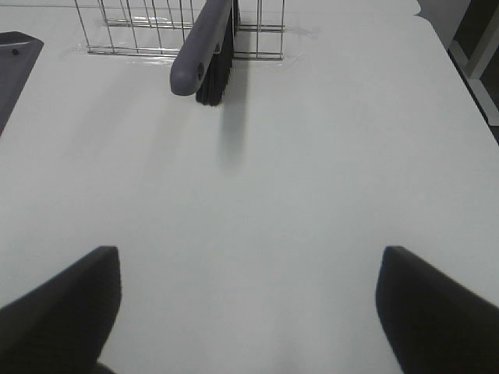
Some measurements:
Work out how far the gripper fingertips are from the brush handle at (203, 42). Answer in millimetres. 323 mm
